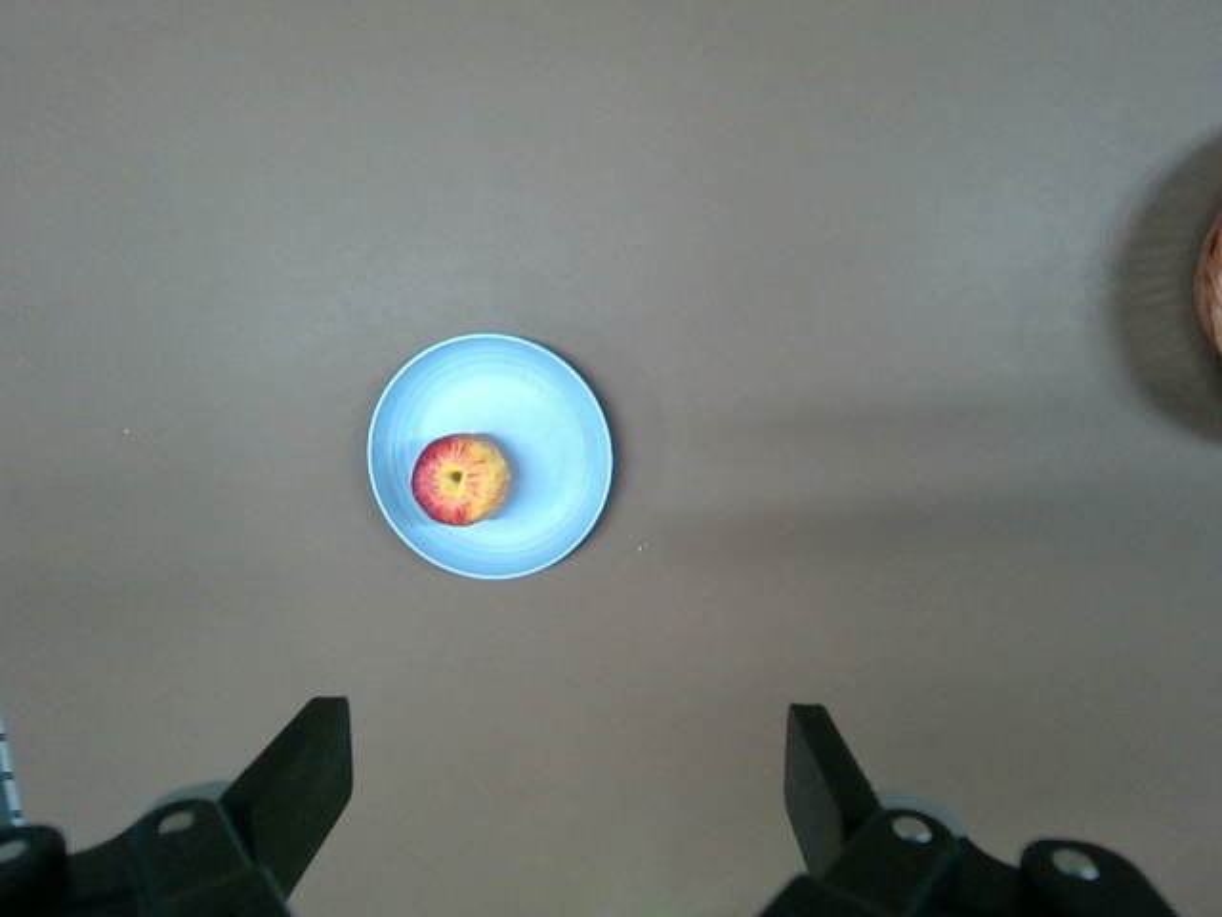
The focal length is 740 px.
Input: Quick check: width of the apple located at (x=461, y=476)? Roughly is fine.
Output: 73 mm
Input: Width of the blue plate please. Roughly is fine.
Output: 199 mm
